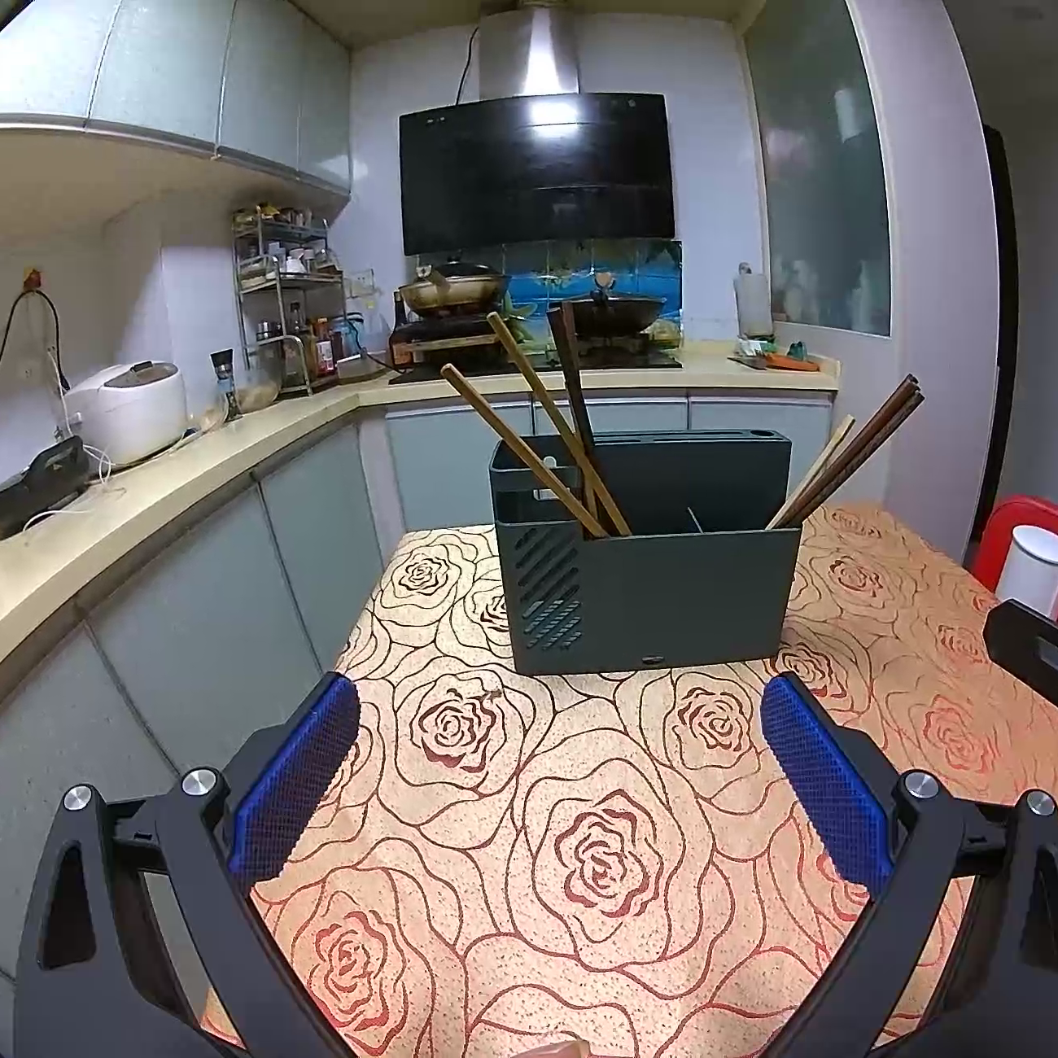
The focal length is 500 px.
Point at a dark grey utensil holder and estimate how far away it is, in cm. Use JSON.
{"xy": [695, 589], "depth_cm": 33.3}
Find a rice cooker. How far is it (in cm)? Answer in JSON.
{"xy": [139, 417], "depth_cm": 71.5}
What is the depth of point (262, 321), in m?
1.176
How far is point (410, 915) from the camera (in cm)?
19.5
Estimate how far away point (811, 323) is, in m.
1.171
